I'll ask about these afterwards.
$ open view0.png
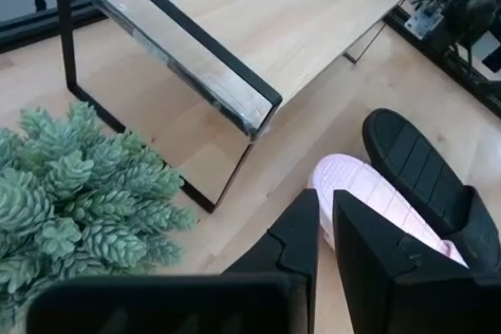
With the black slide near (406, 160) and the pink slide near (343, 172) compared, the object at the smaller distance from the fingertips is the pink slide.
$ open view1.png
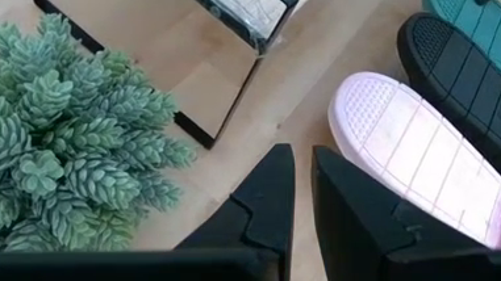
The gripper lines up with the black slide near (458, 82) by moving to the right.
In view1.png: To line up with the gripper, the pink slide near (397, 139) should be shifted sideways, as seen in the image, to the left.
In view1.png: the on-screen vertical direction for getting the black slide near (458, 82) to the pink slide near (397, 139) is down
